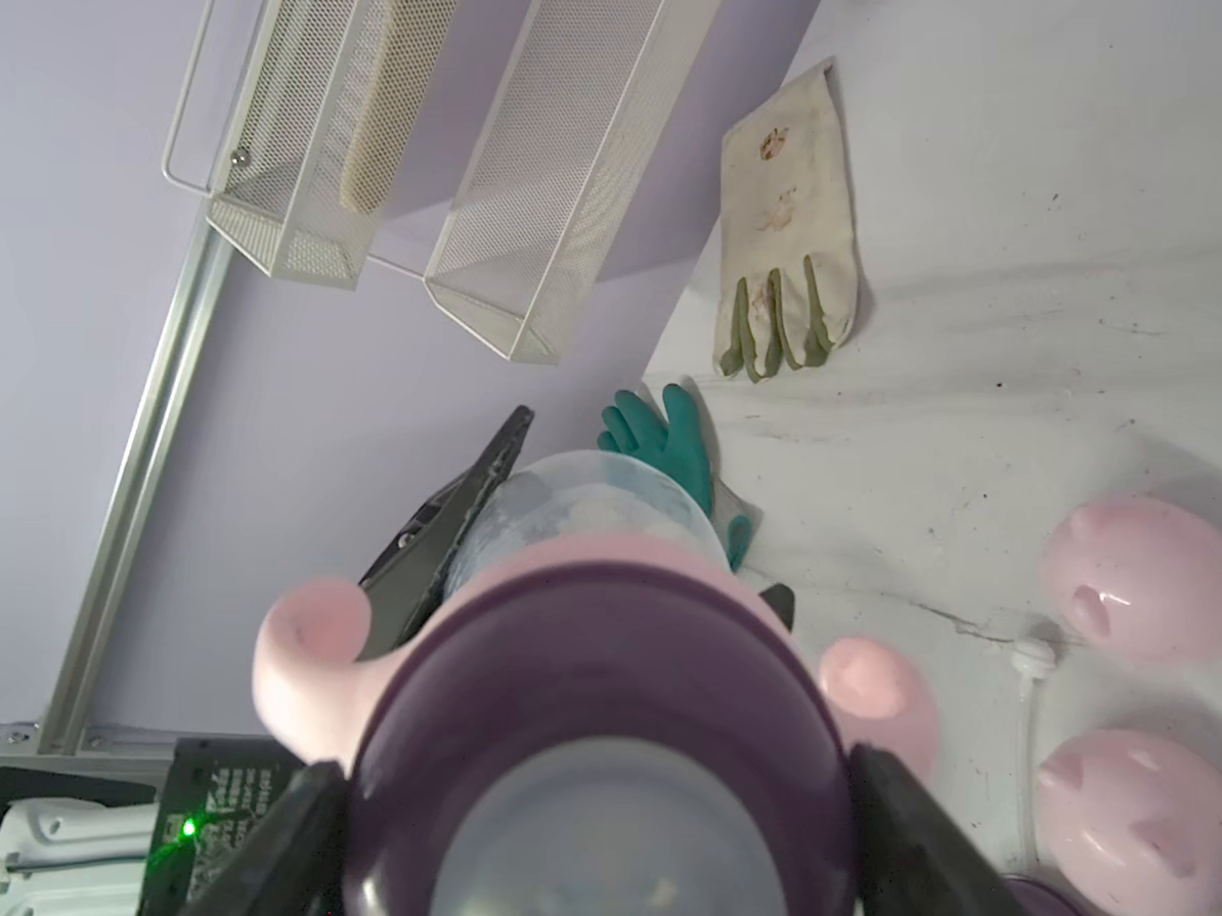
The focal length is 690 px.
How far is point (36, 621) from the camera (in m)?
0.617
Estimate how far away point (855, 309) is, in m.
0.481
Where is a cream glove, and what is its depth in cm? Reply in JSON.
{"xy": [786, 303], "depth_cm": 53.8}
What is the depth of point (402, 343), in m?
0.630
